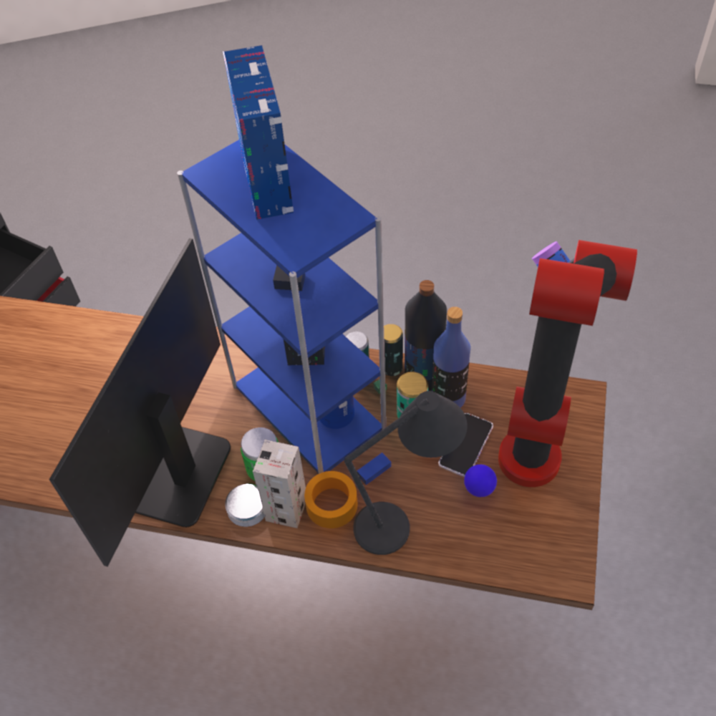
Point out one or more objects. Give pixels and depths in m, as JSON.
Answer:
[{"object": "monitor", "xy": [148, 422], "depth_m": 1.750}, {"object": "ball", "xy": [480, 480], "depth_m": 1.864}]

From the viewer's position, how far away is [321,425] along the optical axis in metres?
2.01

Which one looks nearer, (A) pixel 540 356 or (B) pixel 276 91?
(A) pixel 540 356

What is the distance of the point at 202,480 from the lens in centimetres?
194.8

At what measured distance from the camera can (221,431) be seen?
203.1 cm

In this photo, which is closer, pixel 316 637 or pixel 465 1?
pixel 316 637

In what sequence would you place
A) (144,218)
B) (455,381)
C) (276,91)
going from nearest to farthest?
(455,381) → (144,218) → (276,91)

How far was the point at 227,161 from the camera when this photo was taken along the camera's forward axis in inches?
62.54

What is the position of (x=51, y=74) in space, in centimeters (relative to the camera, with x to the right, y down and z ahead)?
(-134.1, -123.8, 402.6)

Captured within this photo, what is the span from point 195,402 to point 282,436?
8.71 inches

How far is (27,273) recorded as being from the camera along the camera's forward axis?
2815 millimetres

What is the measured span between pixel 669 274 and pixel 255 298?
2008 millimetres

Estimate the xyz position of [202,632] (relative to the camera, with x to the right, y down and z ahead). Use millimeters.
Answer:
(-425, 753, 2527)

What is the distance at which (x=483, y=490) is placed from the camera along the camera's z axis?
1.87 m

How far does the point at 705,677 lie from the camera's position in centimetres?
240.5

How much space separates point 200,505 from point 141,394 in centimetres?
33.5

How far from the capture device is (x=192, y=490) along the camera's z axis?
1935mm

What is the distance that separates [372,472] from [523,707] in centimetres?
89.2
